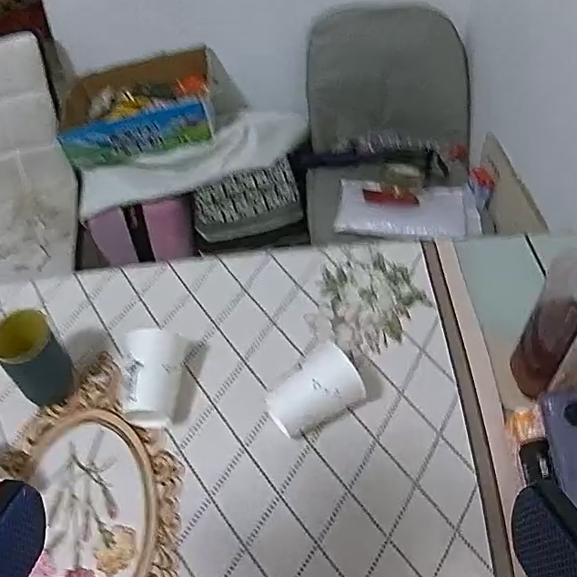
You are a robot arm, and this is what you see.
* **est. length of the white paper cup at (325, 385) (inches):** 4.1
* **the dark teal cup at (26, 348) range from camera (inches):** 23.3
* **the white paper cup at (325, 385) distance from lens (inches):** 22.4
